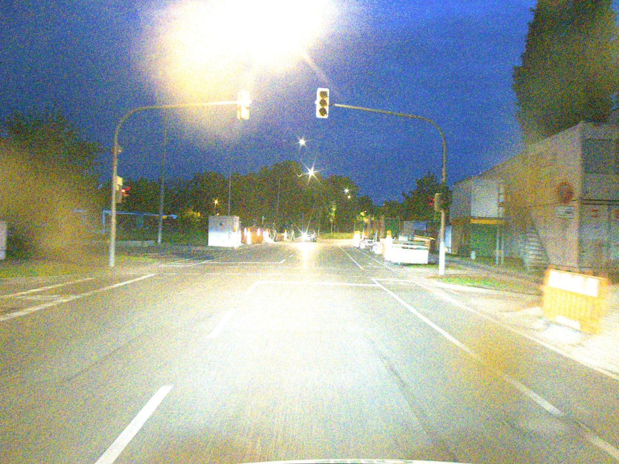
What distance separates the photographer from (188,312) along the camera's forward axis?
11083 mm

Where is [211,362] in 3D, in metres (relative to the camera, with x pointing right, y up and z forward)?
(-1.08, -1.38, 6.93)

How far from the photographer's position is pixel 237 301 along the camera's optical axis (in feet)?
41.8

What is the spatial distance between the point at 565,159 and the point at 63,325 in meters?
20.9

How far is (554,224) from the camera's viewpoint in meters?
25.4

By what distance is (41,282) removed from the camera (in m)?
16.7

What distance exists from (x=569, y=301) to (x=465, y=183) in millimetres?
37441

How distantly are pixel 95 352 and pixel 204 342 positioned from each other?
4.54 feet

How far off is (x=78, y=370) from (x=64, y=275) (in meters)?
13.0

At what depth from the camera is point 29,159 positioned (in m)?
30.3

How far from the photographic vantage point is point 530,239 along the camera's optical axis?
2861 cm

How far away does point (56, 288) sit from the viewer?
15374 millimetres

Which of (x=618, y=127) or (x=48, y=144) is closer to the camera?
(x=618, y=127)

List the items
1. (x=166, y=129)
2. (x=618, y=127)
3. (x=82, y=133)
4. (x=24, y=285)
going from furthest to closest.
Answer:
(x=166, y=129)
(x=82, y=133)
(x=618, y=127)
(x=24, y=285)

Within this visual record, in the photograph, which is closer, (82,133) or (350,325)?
(350,325)

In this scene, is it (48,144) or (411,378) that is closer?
(411,378)

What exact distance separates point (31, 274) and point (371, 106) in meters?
13.1

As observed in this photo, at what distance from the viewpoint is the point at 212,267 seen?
2326cm

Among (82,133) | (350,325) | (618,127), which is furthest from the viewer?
(82,133)

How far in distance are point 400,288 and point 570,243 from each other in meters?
11.2

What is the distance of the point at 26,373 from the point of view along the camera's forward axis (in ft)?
21.2

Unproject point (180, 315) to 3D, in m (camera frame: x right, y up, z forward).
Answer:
(-2.22, -1.37, 10.80)

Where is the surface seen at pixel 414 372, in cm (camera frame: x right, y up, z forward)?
(113, -144, 668)
